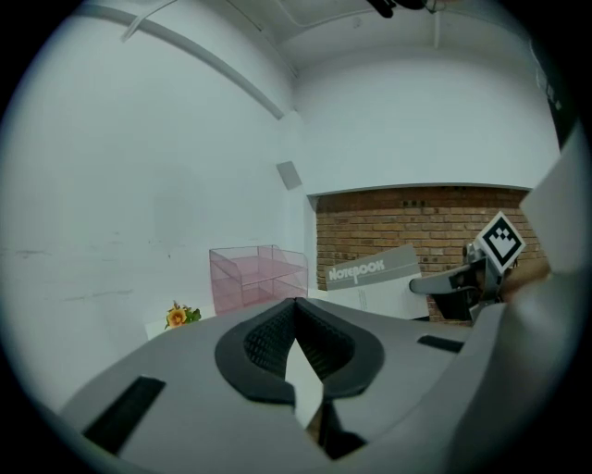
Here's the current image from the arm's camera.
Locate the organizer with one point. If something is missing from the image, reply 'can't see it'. column 254, row 273
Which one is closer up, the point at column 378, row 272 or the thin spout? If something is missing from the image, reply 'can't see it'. can't see it
